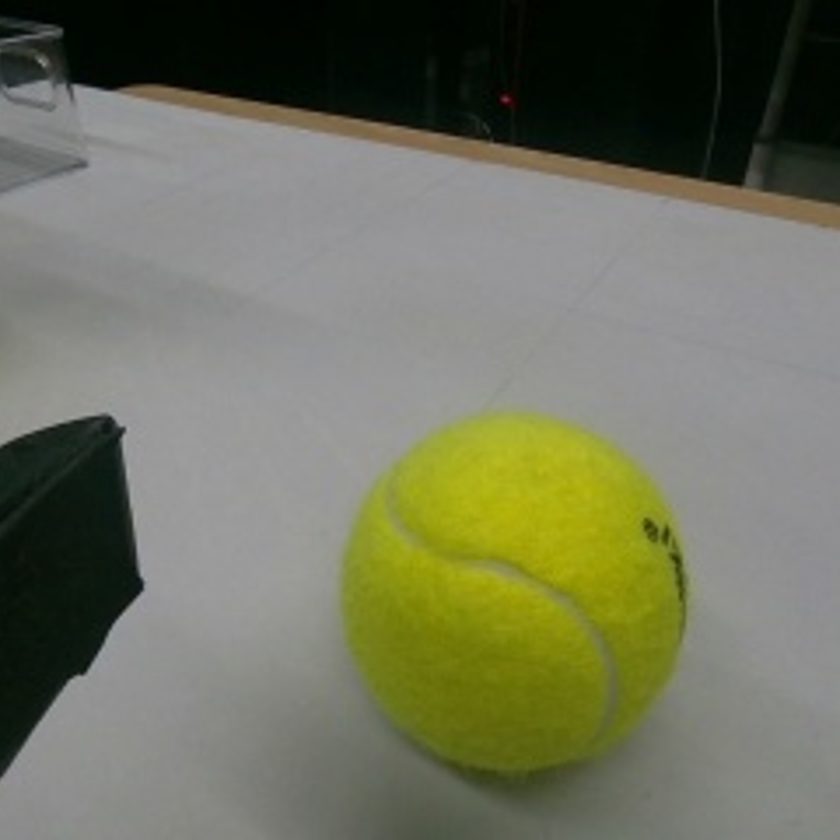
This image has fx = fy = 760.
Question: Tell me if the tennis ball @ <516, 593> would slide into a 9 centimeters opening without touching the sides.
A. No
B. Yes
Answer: B

